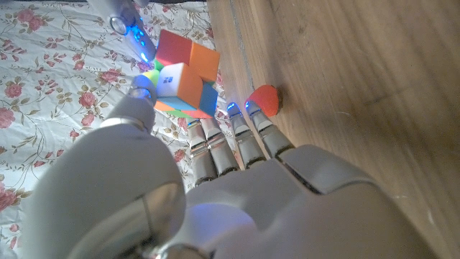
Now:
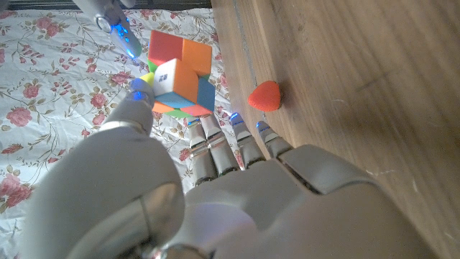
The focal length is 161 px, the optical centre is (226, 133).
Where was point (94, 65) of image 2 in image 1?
[82, 62]
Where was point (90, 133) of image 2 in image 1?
[80, 134]
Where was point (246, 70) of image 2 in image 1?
[242, 69]
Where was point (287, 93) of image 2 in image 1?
[285, 99]
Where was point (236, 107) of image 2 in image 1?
hidden
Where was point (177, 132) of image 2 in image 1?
[171, 133]
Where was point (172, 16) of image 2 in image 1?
[165, 10]
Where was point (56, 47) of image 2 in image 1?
[40, 42]
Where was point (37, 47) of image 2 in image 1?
[18, 42]
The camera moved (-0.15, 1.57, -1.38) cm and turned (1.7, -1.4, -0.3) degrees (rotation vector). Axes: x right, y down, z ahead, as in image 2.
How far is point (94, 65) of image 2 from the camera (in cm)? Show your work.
Match in image 1: (82, 62)
Lens distortion: small, but non-square pixels can throw off triangulation
Estimated depth ≈ 58.6 cm
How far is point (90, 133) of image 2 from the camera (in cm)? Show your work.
Match in image 1: (80, 134)
Lens distortion: small
Without the rotation = (80, 134) rotated by (-1.7, 1.4, 0.3) degrees = (87, 138)
Shift in y = 138 - 133 = 5 px, too small to triangulate
Estimated depth ≈ 52.1 cm
